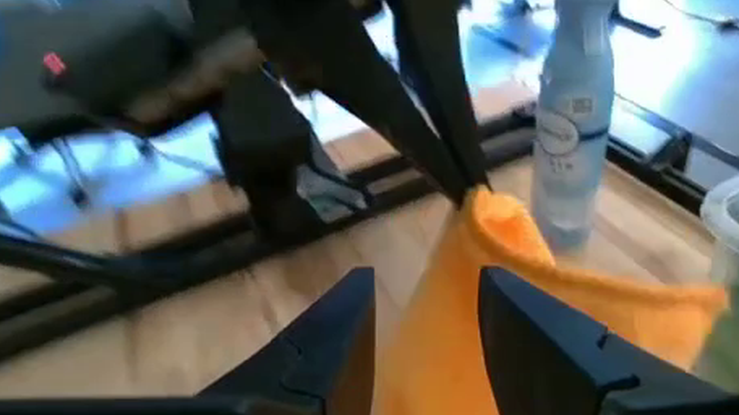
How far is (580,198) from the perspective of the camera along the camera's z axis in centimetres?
45.7

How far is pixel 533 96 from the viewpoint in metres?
0.716

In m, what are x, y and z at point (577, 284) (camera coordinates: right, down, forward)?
(0.058, 0.021, 0.144)

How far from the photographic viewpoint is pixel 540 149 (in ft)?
1.475

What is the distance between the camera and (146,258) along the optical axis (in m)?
0.515

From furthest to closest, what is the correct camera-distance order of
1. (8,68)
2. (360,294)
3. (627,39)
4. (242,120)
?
(627,39) > (8,68) > (242,120) > (360,294)

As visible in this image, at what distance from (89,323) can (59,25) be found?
74.2cm

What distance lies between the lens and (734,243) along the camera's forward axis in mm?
289

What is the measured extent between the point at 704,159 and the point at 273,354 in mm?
2271

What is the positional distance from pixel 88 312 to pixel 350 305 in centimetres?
49.6

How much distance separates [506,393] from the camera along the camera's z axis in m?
0.089

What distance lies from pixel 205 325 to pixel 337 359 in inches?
17.83

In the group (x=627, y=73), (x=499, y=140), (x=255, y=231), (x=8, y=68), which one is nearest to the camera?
(x=255, y=231)

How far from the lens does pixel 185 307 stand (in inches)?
19.92

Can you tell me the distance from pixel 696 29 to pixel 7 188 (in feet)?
11.602

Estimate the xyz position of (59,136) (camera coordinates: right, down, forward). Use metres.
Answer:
(-0.452, -0.103, 0.773)

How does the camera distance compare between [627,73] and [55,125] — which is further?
[627,73]

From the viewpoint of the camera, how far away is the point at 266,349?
0.070 m

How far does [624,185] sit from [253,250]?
401mm

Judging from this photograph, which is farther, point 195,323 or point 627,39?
point 627,39

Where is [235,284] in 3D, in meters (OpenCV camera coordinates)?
(-0.131, 0.076, 0.523)

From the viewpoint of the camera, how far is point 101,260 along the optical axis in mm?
476

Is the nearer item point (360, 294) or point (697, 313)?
point (360, 294)
